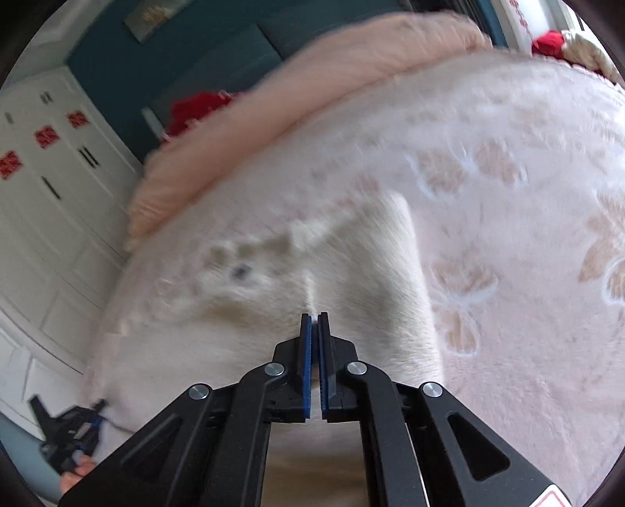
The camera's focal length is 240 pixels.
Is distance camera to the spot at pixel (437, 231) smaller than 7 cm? No
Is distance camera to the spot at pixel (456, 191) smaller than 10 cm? No
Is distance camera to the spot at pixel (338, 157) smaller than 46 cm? Yes
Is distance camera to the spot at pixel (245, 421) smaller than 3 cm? No
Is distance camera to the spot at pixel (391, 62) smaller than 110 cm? Yes
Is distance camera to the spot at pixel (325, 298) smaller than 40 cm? Yes
